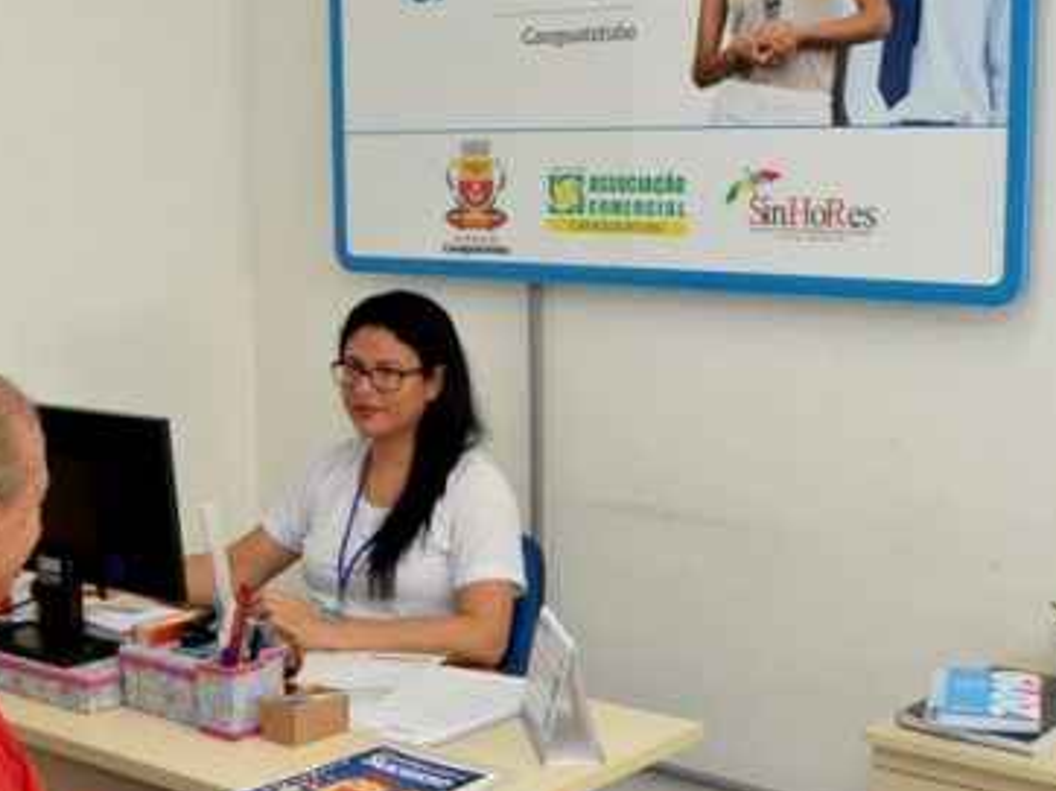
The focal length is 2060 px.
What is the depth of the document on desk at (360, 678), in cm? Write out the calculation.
Endpoints: (301, 662), (443, 665)
Actual span: about 20.2 cm
Apparent span = sqrt((443 - 301)^2 + (665 - 662)^2) = 142 px
Depth = focal length * actual span / apparent span = 2060 * 20.2 / 142 = 293.0 cm
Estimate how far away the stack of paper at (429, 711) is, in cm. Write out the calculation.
Endpoints: (357, 729), (522, 678)
Actual span: about 23.4 cm
Apparent span = sqrt((522 - 357)^2 + (729 - 678)^2) = 173 px
Depth = focal length * actual span / apparent span = 2060 * 23.4 / 173 = 278.6 cm
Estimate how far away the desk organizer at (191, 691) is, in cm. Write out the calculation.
Endpoints: (119, 686), (283, 692)
Actual span: about 21.8 cm
Apparent span = sqrt((283 - 119)^2 + (692 - 686)^2) = 164 px
Depth = focal length * actual span / apparent span = 2060 * 21.8 / 164 = 273.8 cm
